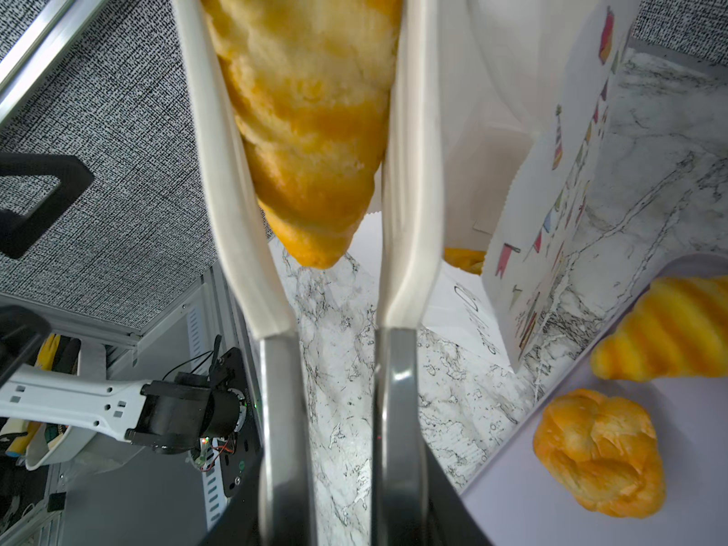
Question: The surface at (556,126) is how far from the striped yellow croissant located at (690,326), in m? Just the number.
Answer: 0.23

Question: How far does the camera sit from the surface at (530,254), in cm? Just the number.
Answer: 19

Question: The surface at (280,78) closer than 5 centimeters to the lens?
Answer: No.

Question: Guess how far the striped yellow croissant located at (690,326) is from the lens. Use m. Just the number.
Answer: 0.26

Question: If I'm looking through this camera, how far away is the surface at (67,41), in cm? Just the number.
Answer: 34

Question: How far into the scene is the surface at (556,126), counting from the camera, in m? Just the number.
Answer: 0.15

